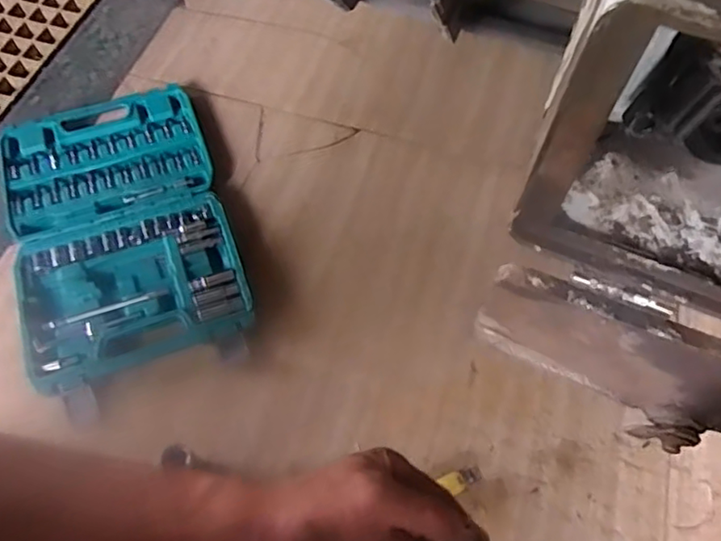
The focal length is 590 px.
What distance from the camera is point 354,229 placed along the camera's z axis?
729 millimetres

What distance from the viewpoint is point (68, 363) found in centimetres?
62.2

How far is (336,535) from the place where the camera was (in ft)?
1.074

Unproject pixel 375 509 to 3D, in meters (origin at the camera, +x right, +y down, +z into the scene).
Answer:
(0.009, 0.131, 0.325)

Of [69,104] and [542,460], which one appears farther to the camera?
[69,104]

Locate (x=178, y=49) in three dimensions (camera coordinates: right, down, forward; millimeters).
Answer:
(-269, -326, 882)

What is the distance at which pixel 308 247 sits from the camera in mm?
722

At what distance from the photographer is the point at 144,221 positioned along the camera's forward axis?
70.9 cm

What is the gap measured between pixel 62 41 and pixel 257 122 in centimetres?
34.1

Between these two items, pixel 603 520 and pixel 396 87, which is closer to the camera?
pixel 603 520

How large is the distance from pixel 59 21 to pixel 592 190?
0.925 metres

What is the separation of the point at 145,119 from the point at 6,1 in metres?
0.364

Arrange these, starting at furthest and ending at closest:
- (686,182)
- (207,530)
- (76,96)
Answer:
(76,96), (207,530), (686,182)

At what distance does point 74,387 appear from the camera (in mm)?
614

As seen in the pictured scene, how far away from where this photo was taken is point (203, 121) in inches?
32.22

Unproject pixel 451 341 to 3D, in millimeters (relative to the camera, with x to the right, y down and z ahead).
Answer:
(101, 79, 656)

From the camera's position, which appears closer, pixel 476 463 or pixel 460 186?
pixel 476 463

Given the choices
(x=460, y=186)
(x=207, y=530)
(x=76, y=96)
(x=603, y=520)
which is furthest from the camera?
(x=76, y=96)

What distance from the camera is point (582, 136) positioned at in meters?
0.202

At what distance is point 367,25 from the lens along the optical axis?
933mm

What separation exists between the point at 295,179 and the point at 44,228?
1.002ft

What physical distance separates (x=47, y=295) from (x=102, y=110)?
0.273 m

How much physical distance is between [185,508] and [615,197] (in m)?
0.277
